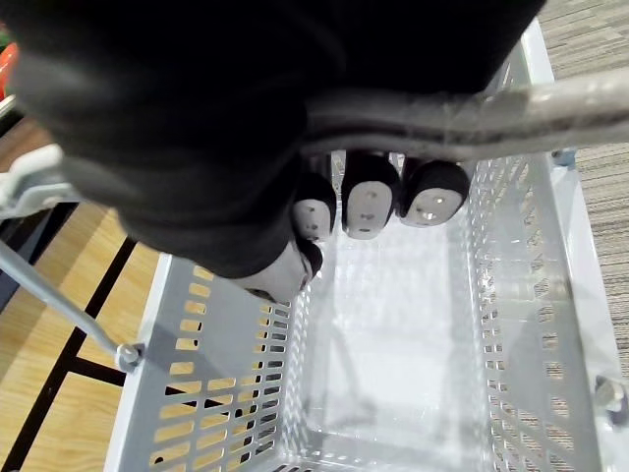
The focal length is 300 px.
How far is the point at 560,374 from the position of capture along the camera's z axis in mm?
129

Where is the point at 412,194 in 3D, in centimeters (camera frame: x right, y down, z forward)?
(3.1, -1.6, 8.8)

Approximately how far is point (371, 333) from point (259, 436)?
162 millimetres

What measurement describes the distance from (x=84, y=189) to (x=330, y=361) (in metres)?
0.34

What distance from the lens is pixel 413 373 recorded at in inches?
12.78

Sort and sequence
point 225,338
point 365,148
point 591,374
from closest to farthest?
point 365,148 → point 591,374 → point 225,338

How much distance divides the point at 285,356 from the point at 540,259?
284 mm

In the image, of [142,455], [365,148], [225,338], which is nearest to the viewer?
[365,148]

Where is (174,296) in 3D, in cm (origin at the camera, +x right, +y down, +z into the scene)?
(-9.4, 3.5, 21.1)

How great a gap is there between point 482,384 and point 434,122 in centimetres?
32.3

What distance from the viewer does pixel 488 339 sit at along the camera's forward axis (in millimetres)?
287

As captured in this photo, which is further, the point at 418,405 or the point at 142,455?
the point at 418,405

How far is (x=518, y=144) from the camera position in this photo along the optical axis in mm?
64

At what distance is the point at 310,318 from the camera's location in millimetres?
375

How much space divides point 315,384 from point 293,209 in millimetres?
315

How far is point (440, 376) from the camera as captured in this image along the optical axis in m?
0.32

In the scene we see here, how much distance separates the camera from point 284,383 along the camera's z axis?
13.93 inches

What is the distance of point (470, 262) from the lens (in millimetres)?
330

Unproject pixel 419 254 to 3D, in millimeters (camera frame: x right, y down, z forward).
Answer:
(136, 8, 358)

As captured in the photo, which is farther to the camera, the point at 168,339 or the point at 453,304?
the point at 453,304

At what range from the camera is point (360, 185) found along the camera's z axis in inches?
3.36

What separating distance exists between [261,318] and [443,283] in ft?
0.68

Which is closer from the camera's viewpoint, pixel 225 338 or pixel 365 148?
pixel 365 148
